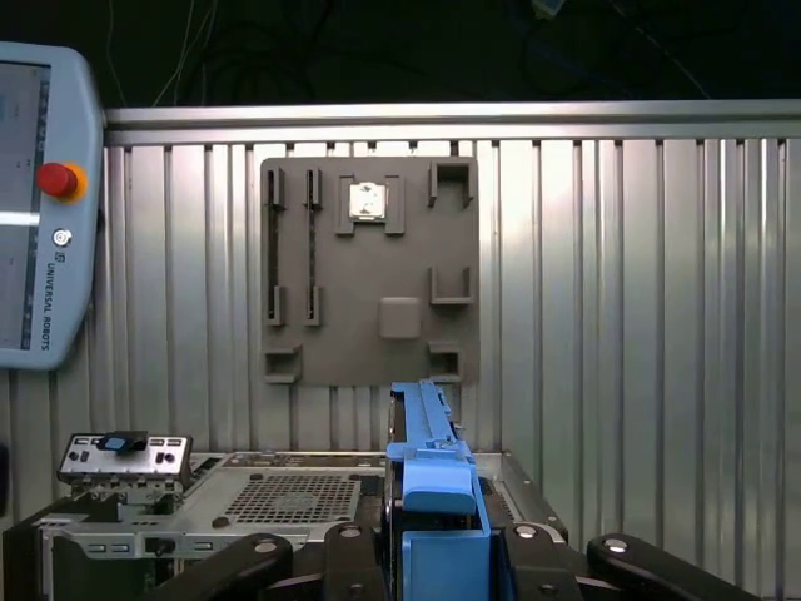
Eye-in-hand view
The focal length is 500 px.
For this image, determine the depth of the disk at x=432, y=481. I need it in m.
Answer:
Approx. 0.121 m
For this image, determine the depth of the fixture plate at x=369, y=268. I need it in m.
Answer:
Approx. 0.472 m
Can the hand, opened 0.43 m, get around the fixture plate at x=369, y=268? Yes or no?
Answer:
Yes
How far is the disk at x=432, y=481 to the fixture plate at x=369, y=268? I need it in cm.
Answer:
Approx. 36.1 cm
